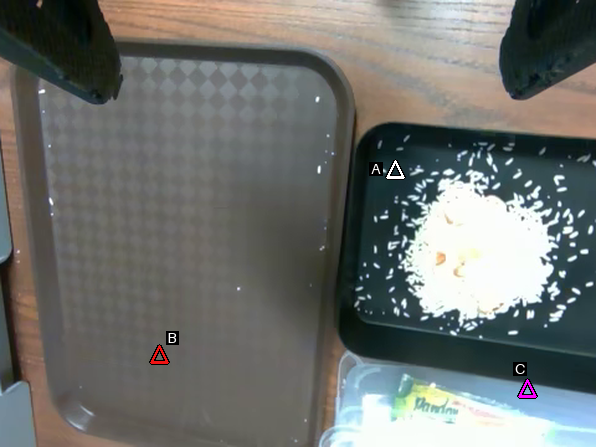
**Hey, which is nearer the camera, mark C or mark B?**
Mark C

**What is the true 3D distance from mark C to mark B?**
0.344 meters

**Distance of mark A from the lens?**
0.319 meters

